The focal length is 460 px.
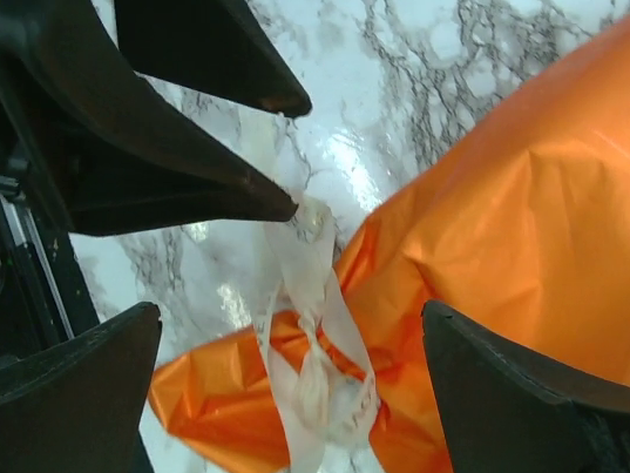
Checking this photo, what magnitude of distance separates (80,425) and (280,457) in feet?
0.657

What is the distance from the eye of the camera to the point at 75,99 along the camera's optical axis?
0.089 metres

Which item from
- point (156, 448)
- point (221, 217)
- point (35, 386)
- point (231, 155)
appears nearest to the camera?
point (35, 386)

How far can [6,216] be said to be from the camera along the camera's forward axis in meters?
0.400

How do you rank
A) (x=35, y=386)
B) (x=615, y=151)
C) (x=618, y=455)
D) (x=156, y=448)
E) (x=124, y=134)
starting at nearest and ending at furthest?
(x=618, y=455) < (x=35, y=386) < (x=124, y=134) < (x=615, y=151) < (x=156, y=448)

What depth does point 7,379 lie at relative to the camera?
0.274ft

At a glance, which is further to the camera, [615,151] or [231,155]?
[615,151]

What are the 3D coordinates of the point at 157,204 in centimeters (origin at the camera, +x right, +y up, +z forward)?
(-5.4, 1.1, 15.9)

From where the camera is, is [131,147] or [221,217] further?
[221,217]

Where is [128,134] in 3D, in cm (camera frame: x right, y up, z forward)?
(-4.4, 2.4, 10.7)

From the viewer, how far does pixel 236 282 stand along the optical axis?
1.190 feet

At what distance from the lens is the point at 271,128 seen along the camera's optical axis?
377 mm

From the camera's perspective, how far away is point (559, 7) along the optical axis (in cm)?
36.0

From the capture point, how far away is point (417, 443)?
264 mm

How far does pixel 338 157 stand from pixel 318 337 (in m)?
0.151

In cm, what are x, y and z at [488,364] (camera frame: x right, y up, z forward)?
(3.5, -2.6, 9.3)

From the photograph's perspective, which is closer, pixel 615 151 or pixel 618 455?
pixel 618 455

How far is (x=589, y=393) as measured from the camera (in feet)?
0.241

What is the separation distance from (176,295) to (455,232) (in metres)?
0.235

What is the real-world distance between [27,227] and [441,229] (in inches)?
14.11

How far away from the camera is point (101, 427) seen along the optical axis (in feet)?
0.341

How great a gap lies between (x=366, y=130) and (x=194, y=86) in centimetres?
20.4
